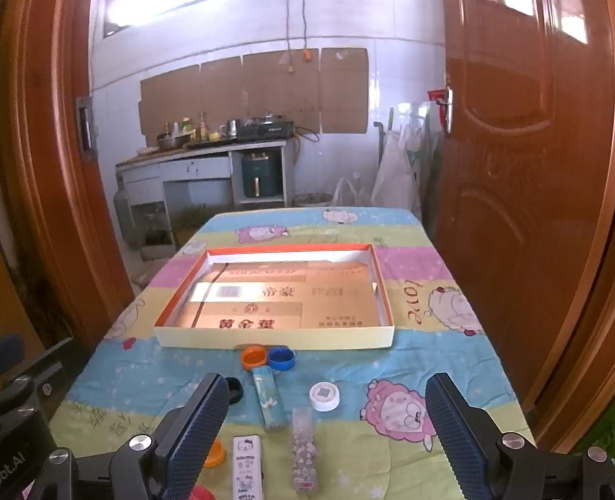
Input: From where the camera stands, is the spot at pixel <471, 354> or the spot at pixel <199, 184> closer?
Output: the spot at pixel <471, 354>
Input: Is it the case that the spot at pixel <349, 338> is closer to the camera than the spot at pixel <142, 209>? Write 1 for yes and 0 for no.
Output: 1
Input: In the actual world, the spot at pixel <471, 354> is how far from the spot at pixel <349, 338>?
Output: ~0.15 m
